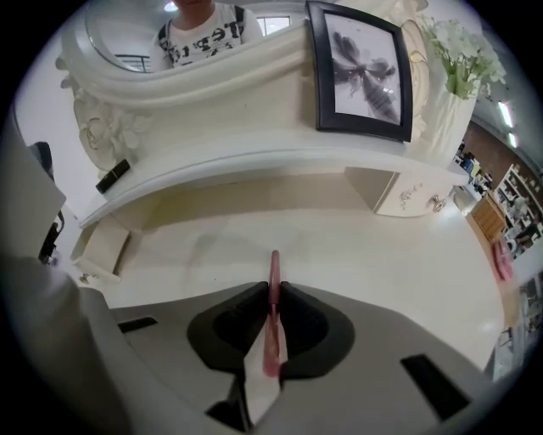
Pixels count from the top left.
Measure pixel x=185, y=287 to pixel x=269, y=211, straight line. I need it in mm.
148 millimetres
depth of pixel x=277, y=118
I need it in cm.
16.5 centimetres
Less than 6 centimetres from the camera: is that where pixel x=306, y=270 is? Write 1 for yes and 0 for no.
0
